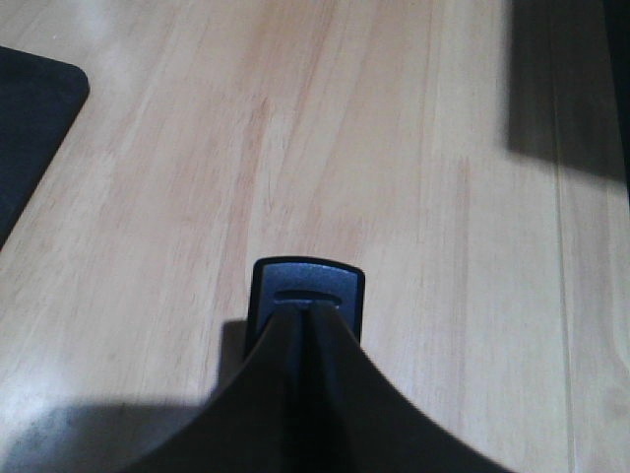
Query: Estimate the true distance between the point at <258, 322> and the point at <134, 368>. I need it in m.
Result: 0.104
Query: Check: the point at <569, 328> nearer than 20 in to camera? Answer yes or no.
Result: Yes
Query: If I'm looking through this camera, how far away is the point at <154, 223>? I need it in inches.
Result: 9.4
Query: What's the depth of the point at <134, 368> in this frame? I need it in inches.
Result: 8.2
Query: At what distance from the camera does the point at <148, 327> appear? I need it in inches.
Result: 8.5
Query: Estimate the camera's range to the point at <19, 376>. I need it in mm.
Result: 203
